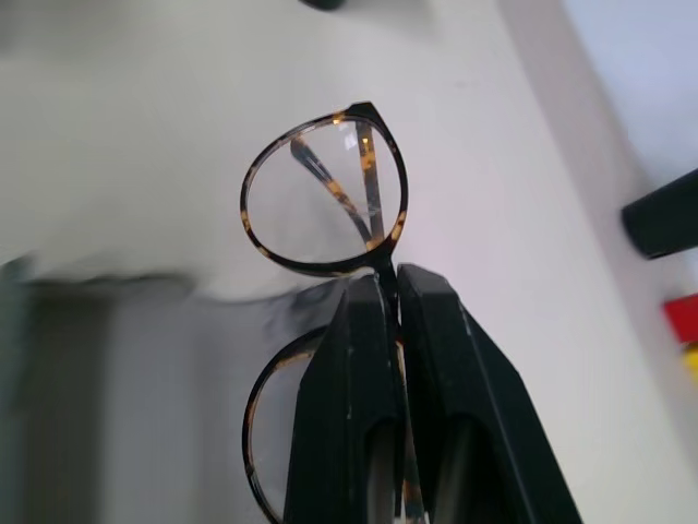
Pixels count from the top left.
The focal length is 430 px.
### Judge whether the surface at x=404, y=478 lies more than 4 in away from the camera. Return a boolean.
False

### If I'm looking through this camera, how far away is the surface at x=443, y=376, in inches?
Estimated at 2.5 in.

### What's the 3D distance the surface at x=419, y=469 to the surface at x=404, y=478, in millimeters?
Straight line: 3 mm.

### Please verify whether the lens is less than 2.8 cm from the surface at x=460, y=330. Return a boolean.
False

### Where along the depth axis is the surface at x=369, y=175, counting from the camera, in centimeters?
It's 11.6 cm away.

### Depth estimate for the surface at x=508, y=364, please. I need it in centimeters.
Roughly 6.8 cm from the viewpoint.

